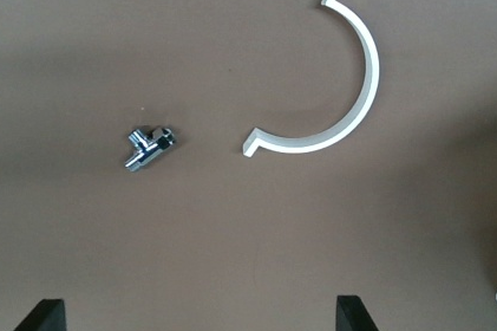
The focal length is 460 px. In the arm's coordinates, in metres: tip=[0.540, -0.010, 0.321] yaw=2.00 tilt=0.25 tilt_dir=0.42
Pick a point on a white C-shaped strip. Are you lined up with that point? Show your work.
White C-shaped strip: pixel (312, 143)
Spot straight below the gripper: (222, 88)
Error right in the picture ≈ 0.093 m
Error up in the picture ≈ -0.057 m
Picture right, in the arm's axes = (cos(yaw), sin(yaw)) = (cos(2.00), sin(2.00)) = (-0.416, 0.909)
Picture up, in the arm's axes = (-sin(yaw), cos(yaw)) = (-0.909, -0.416)
Move = error right × picture right + error up × picture up = 0.093 × (-0.416, 0.909) + (-0.057) × (-0.909, -0.416) = (0.013, 0.108) m
Target = tip + move = (0.540, -0.010) + (0.013, 0.108) = (0.553, 0.098) m
Length of the move = √(0.013² + 0.108²) = 0.109 m
Lined up (within 0.02 m)? 0.109 ≥ 0.02, so no
